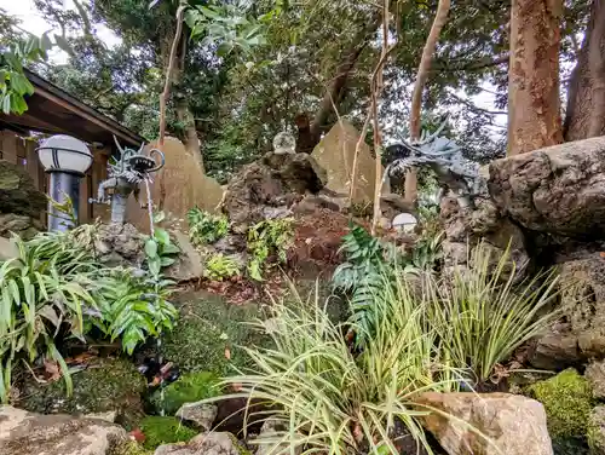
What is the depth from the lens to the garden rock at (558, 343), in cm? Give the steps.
Opposite edges: (527, 353), (581, 353)
Physical size across the view ≈ 24.8 cm
Apparent size = 581 - 527 = 54 px
Focal length ≈ 330 px
Distance = focal length · physical size / apparent size = 330 · 24.8 / 54 = 151.6 cm
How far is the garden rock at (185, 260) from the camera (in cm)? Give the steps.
Opposite edges: (179, 230), (179, 281)
Physical size across the view ≈ 37.0 cm
Apparent size = 281 - 230 = 51 px
Distance = focal length · physical size / apparent size = 330 · 37.0 / 51 = 239.4 cm
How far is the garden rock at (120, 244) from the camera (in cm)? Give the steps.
Opposite edges: (95, 244), (144, 244)
Physical size across the view ≈ 32.7 cm
Apparent size = 144 - 95 = 49 px
Distance = focal length · physical size / apparent size = 330 · 32.7 / 49 = 220.2 cm
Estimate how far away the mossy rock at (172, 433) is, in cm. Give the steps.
Opposite edges: (143, 445), (196, 430)
Physical size across the view ≈ 23.9 cm
Apparent size = √((196 - 143)² + (445 - 430)²) = 55 px
Distance = focal length · physical size / apparent size = 330 · 23.9 / 55 = 143.4 cm
